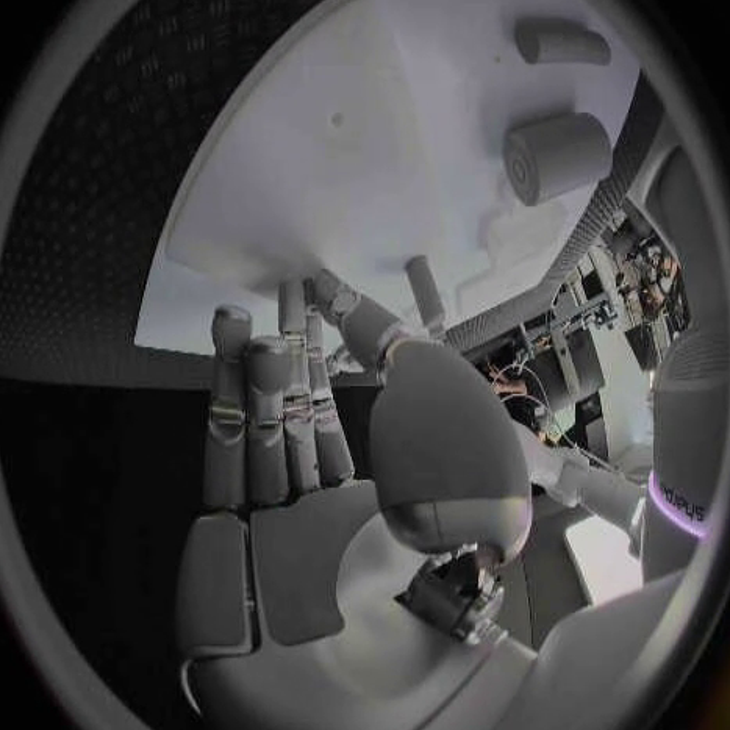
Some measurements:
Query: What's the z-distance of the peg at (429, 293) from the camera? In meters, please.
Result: 0.125
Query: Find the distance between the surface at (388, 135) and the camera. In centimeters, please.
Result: 6.7
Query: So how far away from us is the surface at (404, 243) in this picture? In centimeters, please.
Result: 13.1
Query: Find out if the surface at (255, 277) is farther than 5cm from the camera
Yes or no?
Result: yes
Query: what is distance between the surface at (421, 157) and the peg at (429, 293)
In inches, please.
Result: 2.5
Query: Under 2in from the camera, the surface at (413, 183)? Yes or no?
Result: no
